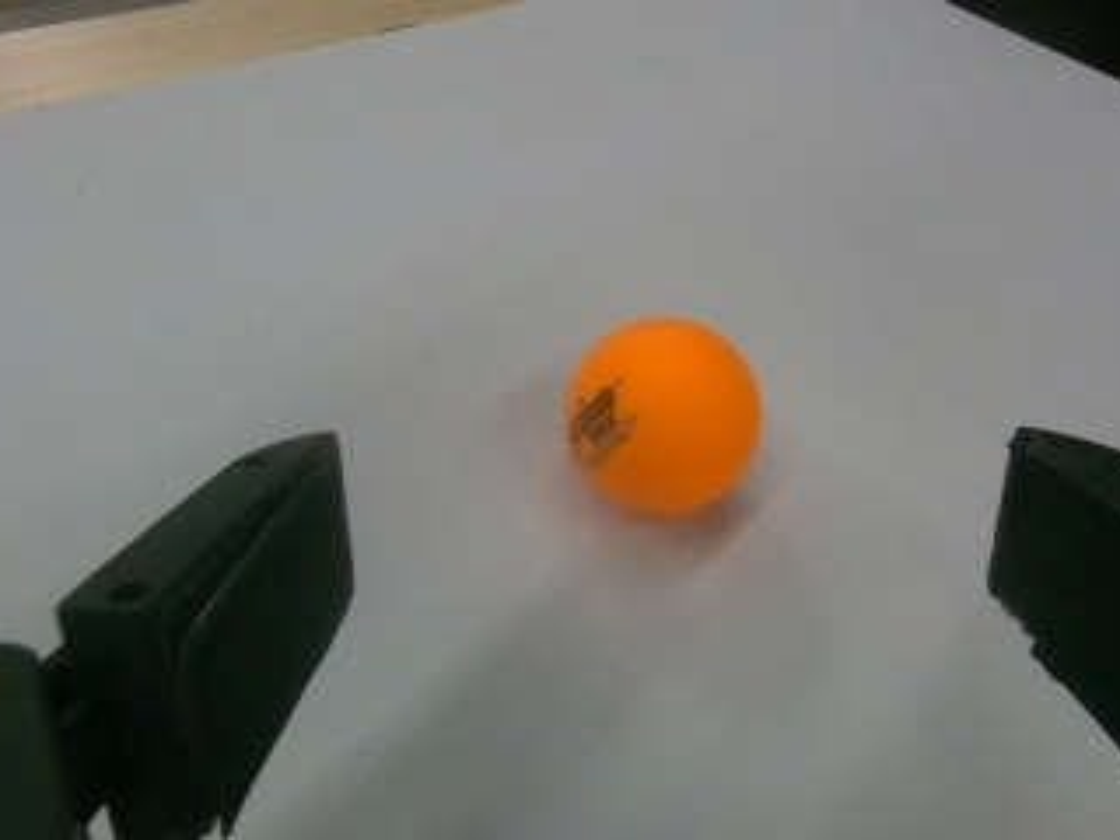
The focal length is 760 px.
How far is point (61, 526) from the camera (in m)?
0.143
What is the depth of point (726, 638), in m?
0.147
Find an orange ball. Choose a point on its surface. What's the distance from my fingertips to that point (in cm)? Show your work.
Where the fingertips would meet: pixel (664, 463), depth ≈ 11.2 cm
Orange ball: pixel (663, 414), depth ≈ 13.8 cm
Forward = object depth - fingertip depth = 13.8 - 11.2 = 2.6 cm
Right of the fingertips ≈ 0.2 cm
Down from the fingertips ≈ -0.7 cm
Total distance = √(forward² + right² + down²) = √(2.6² + 0.2² + (-0.7)²) = 2.7 cm
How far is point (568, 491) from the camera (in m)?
0.165
